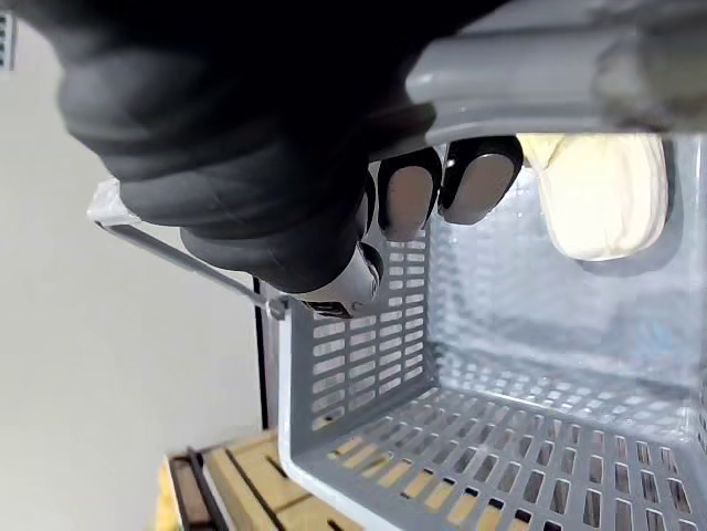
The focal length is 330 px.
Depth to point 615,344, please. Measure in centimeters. 26.6 cm
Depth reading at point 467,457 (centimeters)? 26.2 cm
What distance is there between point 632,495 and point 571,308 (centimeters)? 13.7 cm
